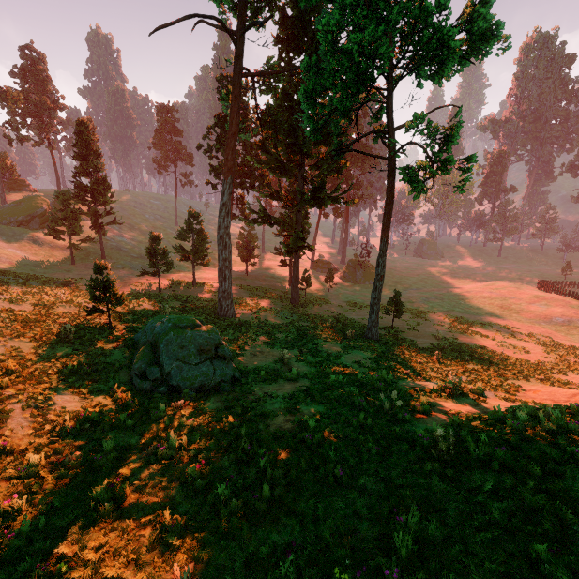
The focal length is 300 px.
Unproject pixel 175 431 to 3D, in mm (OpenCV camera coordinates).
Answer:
(-3150, 3903, 8158)

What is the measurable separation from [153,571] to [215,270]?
47490mm

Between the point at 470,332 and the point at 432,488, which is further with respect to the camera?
the point at 470,332

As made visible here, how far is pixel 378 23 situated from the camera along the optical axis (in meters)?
18.6

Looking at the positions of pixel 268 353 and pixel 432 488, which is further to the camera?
pixel 268 353

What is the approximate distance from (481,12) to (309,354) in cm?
1843

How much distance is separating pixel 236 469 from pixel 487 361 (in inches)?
719

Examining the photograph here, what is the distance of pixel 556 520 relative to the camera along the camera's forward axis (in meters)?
4.01

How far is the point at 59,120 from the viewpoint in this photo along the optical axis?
68831 mm

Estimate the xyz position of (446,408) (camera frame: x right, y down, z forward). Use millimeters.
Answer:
(5233, 3997, 10069)

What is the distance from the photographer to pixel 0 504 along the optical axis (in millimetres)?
5058

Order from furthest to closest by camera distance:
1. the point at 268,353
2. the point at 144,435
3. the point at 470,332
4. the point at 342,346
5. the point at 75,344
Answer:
the point at 470,332
the point at 342,346
the point at 268,353
the point at 75,344
the point at 144,435

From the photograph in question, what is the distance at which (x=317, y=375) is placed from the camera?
1311 centimetres

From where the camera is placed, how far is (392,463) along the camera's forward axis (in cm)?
618

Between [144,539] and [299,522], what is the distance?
240 cm

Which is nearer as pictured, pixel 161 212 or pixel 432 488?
pixel 432 488

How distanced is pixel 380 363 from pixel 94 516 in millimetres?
14353

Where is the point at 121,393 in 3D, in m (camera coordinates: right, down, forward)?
(-5.79, 3.60, 10.21)

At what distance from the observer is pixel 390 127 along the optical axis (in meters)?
19.1

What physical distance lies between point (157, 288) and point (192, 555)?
3162 cm

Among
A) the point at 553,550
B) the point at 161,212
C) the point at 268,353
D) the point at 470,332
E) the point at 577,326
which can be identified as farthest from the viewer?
the point at 161,212

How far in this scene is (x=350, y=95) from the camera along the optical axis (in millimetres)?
17740

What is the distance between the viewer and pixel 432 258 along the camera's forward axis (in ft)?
256
